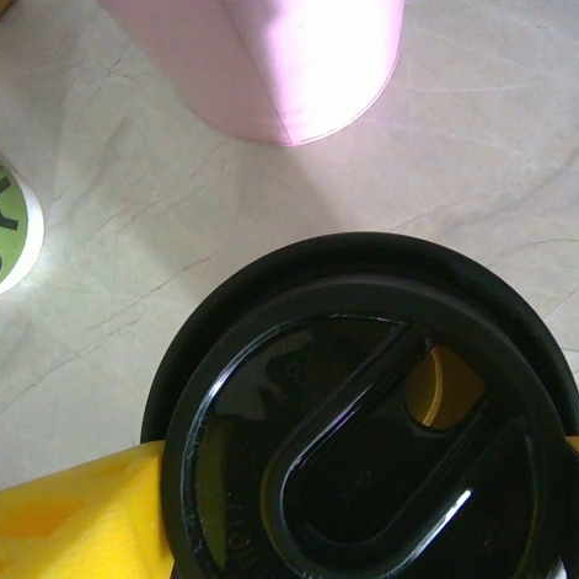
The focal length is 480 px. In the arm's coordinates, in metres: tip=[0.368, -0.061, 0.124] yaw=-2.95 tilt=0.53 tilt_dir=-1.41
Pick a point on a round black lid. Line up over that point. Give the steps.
Round black lid: pixel (366, 419)
Going straight down, the gripper lands at: (368, 467)
Offset right in the picture ~ 0.000 m
Offset up in the picture ~ 0.011 m
Picture right, in the arm's axes = (cos(yaw), sin(yaw)) = (cos(-2.95), sin(-2.95)) = (-0.982, -0.190)
Picture up, in the arm's axes = (-sin(yaw), cos(yaw)) = (0.190, -0.982)
Move = offset right * picture right + offset up * picture up = 0.000 * (-0.982, -0.190) + 0.011 * (0.190, -0.982) = (0.002, -0.011) m
Goal = tip + move = (0.368, -0.061) + (0.002, -0.011) = (0.370, -0.072) m
Distance to move = sqrt(0.002**2 + (-0.011)**2) = 0.011 m
Lined up before moving (within 0.02 m)? 0.011 < 0.02, so yes
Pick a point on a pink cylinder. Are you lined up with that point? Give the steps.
Pink cylinder: pixel (293, 51)
Going straight down, the gripper lands at: (368, 467)
Offset right in the picture ~ -0.018 m
Offset up in the picture ~ 0.105 m
Picture right, in the arm's axes = (cos(yaw), sin(yaw)) = (cos(-2.95), sin(-2.95)) = (-0.982, -0.190)
Picture up, in the arm's axes = (-sin(yaw), cos(yaw)) = (0.190, -0.982)
Move = offset right * picture right + offset up * picture up = -0.018 * (-0.982, -0.190) + 0.105 * (0.190, -0.982) = (0.038, -0.100) m
Goal = tip + move = (0.368, -0.061) + (0.038, -0.100) = (0.406, -0.161) m
Distance to move = sqrt(0.038**2 + (-0.100)**2) = 0.107 m
Lined up (within 0.02 m)? 0.107 >= 0.02, so no
